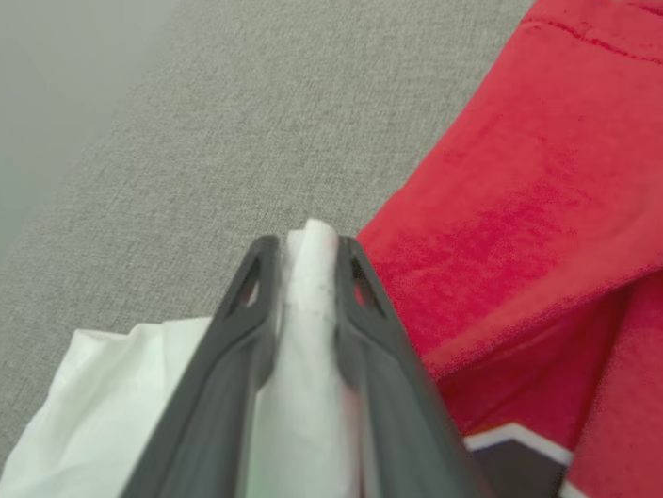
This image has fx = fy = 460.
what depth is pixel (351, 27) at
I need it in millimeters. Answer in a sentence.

The picture puts pixel (351, 27) at a depth of 212 mm.

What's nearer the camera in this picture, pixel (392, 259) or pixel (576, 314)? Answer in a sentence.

Between pixel (392, 259) and pixel (576, 314), the one closer to the camera is pixel (576, 314).

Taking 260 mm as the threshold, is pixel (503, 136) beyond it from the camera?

No.

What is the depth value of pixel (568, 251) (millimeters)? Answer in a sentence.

Pixel (568, 251) sits 117 mm from the camera.

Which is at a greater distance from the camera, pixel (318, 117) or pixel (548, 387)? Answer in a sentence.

Given pixel (318, 117) and pixel (548, 387), the farther one from the lens is pixel (318, 117).

